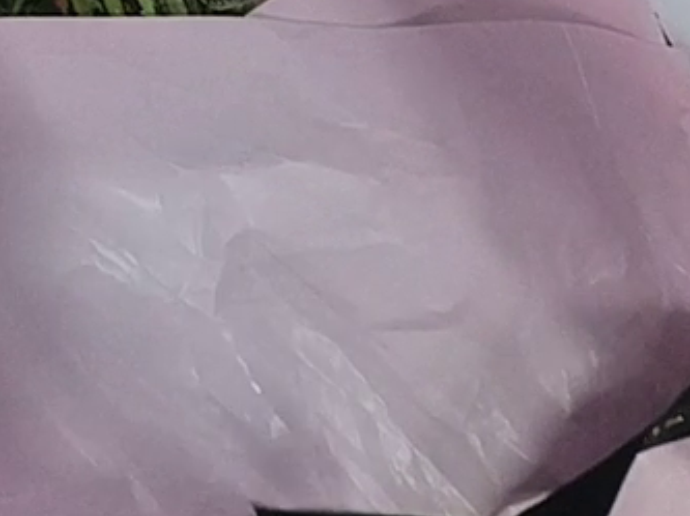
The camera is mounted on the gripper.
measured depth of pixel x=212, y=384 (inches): 5.6
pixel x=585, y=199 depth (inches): 6.7
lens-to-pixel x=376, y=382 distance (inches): 6.0
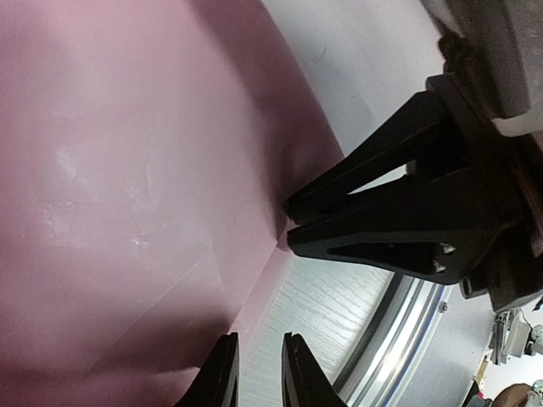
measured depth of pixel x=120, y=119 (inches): 3.5
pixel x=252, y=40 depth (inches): 4.8
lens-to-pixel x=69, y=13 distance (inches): 2.9
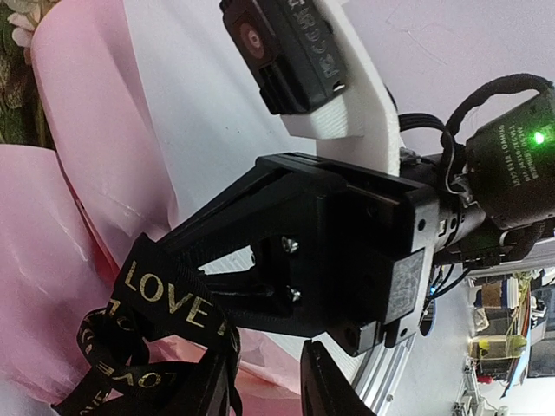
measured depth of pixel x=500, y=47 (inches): 14.1
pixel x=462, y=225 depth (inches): 5.3
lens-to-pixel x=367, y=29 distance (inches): 18.7
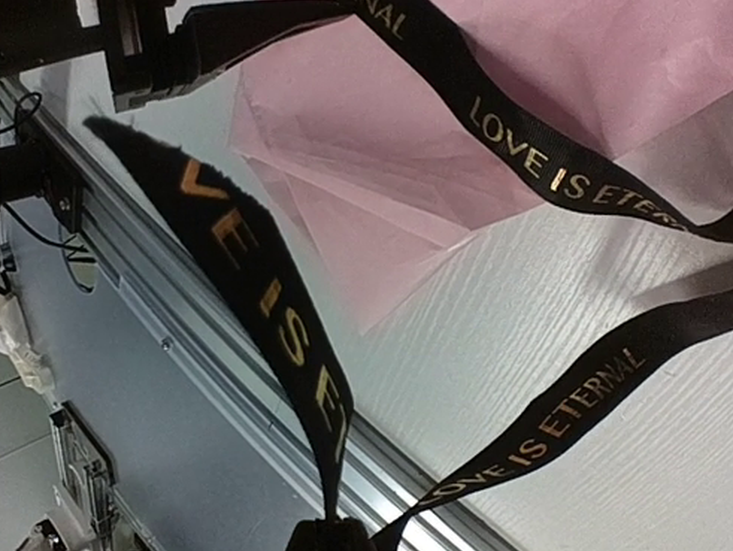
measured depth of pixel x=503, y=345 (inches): 9.6
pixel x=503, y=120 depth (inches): 6.6
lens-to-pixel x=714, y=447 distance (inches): 7.4
